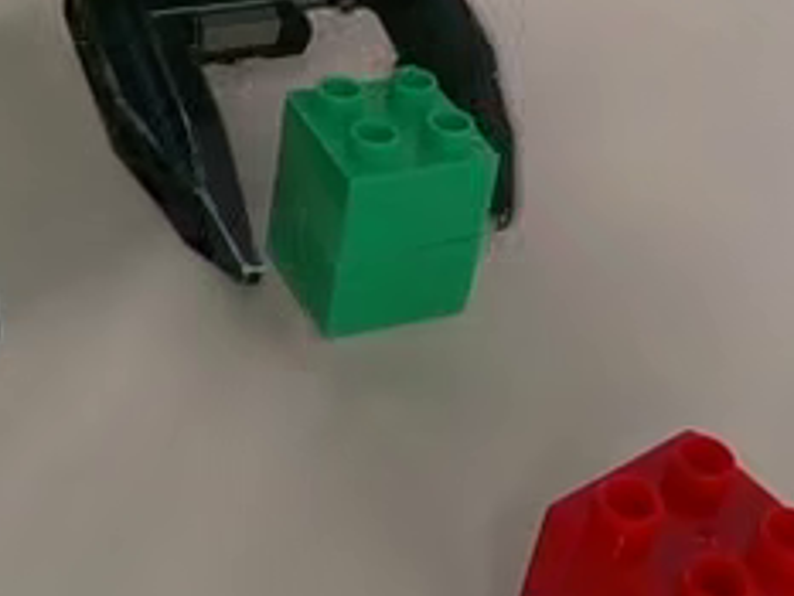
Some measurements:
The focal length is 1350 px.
the green cube near x=383, y=199 real width (metres): 0.040
camera-to-green cube near x=383, y=199 distance (metres): 0.239
